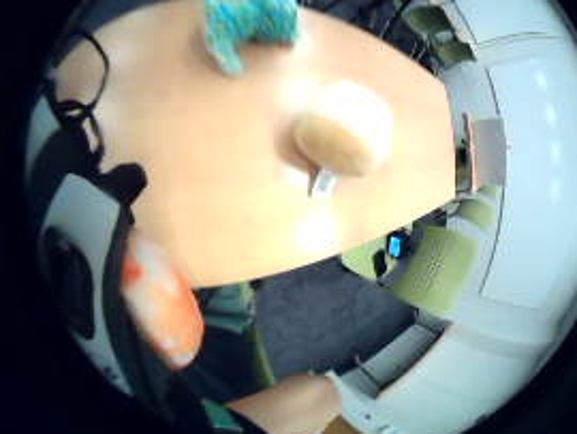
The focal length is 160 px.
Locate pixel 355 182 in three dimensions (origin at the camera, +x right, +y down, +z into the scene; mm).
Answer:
(112, -56, 250)

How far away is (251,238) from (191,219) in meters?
0.081

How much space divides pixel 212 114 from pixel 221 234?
0.151 m

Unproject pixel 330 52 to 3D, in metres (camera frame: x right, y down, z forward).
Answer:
(0.060, -0.276, 0.178)

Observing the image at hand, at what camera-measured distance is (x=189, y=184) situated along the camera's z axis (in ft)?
0.592

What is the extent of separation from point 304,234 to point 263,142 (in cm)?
14.1

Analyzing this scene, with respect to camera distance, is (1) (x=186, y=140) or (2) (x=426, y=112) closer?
(1) (x=186, y=140)

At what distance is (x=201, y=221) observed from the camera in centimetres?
19.5

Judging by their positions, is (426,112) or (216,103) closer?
(216,103)

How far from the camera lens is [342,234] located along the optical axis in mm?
263

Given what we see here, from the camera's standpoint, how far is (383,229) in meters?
0.296

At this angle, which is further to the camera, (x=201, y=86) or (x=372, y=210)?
(x=372, y=210)

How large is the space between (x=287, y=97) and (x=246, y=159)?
0.341ft

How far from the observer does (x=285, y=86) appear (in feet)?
0.590

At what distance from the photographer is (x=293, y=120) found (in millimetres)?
196

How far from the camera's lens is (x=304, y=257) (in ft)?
0.819

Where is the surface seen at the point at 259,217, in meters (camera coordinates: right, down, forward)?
(-0.038, 0.000, 0.215)

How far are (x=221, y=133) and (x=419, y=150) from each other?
428mm

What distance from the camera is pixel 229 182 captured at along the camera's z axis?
7.62 inches

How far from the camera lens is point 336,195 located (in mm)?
243

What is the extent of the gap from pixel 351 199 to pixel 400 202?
0.479ft
